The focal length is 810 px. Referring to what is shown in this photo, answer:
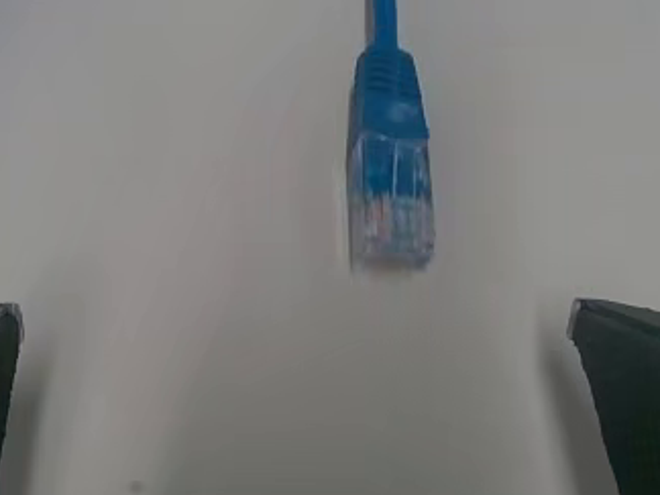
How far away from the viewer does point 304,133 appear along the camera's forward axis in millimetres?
137

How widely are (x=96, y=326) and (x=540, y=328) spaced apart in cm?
6.4

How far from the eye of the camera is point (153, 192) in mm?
132

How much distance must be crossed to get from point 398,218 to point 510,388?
2.8 cm

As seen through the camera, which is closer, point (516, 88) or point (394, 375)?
point (394, 375)

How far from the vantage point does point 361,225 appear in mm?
122

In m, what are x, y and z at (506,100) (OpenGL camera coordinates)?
(0.029, 0.025, -0.139)

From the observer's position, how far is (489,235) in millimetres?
125

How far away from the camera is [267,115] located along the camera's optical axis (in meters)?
0.140

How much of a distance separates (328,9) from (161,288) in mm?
66

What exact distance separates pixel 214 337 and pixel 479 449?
4.0cm

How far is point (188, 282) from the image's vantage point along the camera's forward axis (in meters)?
0.122

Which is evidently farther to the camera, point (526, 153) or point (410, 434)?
point (526, 153)

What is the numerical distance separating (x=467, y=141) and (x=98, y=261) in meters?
0.063

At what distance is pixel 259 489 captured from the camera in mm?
105

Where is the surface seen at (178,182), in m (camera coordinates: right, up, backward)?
(-0.025, 0.011, -0.133)

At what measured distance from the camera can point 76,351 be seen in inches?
4.56

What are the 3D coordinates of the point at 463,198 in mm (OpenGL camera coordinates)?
(20, 8, -128)

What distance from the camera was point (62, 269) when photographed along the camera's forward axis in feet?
0.406

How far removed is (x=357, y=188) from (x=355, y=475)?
0.142 ft
